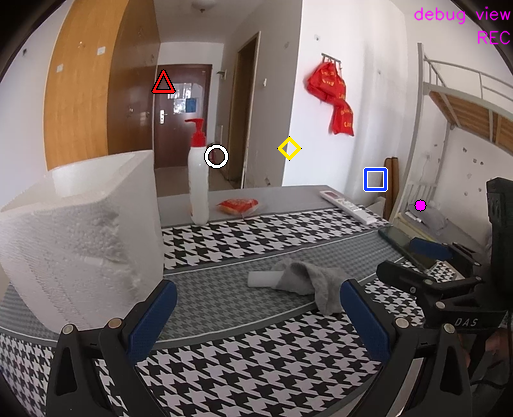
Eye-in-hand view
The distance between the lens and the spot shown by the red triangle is 8.5ft.
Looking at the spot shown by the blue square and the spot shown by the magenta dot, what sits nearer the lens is the spot shown by the magenta dot.
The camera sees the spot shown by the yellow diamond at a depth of 4.5ft.
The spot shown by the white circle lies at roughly 11.4ft from the camera.
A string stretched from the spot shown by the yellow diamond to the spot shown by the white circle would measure 7.9ft.
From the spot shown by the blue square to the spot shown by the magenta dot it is 2.4ft.
